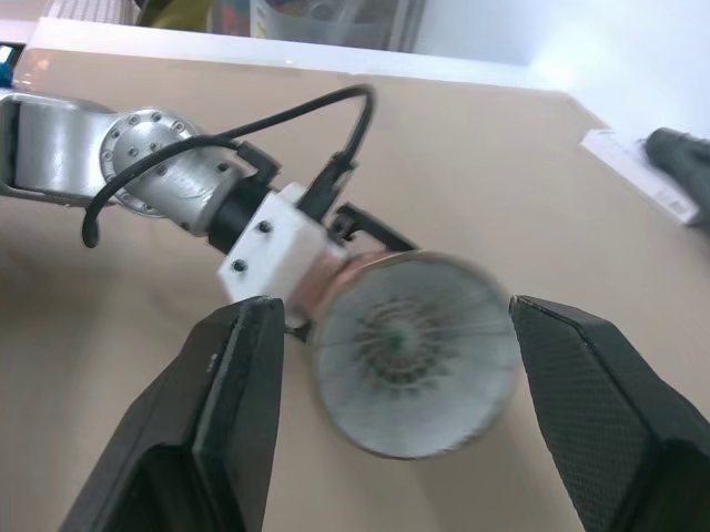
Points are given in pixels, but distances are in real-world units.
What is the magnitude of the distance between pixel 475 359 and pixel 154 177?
7.05 inches

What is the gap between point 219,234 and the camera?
0.231 m

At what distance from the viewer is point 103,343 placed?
9.83 inches

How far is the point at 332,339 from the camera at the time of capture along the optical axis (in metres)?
0.146

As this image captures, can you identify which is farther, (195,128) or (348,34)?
(348,34)

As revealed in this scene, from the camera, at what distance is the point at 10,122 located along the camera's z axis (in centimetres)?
21.6

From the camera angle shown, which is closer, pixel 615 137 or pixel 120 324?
pixel 120 324

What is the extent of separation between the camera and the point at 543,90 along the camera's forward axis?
0.725 metres

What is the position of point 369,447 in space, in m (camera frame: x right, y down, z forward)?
(0.004, 0.061, 0.148)

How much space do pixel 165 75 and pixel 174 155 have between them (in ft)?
1.134

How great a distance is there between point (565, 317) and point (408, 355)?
83 mm

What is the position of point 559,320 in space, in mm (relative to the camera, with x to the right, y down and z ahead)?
(38, 10, 82)

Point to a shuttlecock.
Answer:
[404,360]

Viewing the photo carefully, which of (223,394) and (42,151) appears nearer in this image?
(223,394)

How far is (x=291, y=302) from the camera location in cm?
18.3

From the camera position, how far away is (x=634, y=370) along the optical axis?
0.220 feet

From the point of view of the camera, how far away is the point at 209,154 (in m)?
0.229
